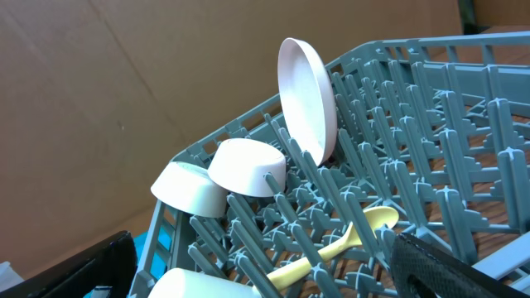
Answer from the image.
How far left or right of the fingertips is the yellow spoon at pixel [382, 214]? 11.4 cm right
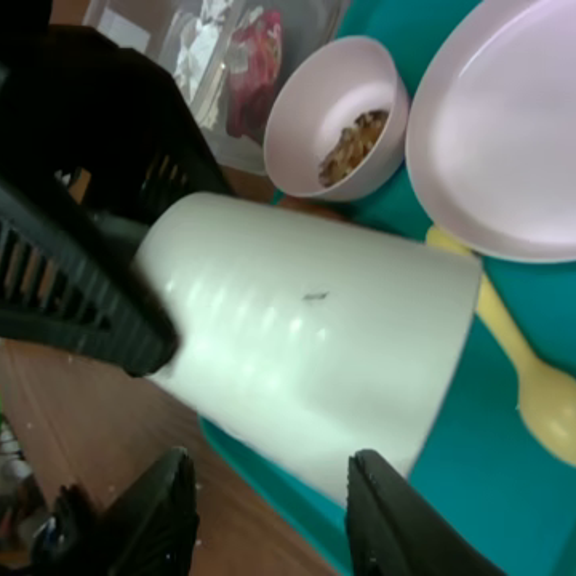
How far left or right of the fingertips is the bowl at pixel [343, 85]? 5.4 cm right
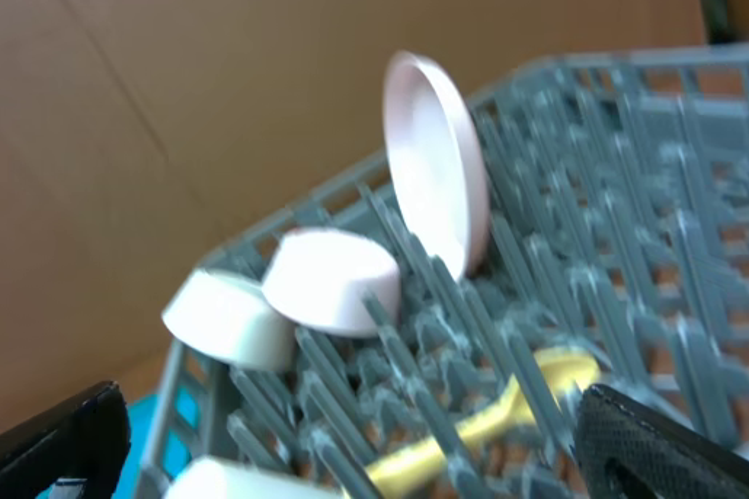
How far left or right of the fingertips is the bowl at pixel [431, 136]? 6.8 cm right
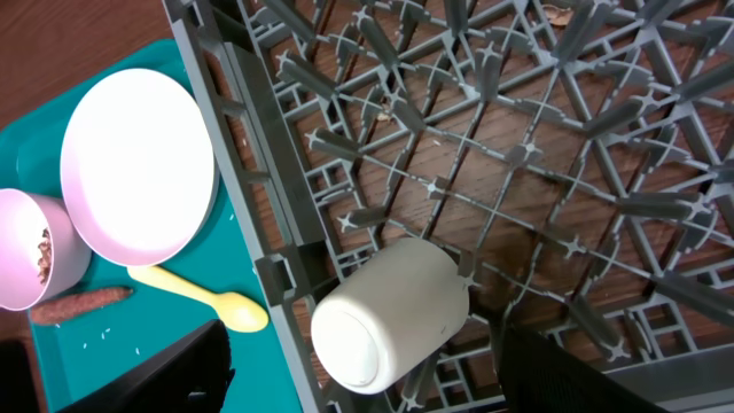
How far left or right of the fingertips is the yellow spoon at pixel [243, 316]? 10.7 cm left
